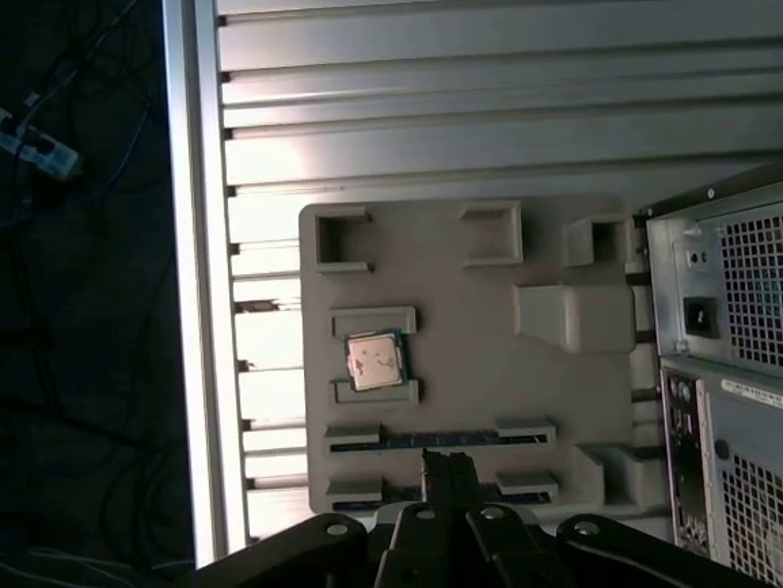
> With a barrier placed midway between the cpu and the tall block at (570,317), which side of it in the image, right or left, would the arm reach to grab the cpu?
left
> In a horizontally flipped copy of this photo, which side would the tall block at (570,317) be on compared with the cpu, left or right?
left
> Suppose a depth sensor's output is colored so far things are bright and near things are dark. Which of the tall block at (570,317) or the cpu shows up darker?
the tall block
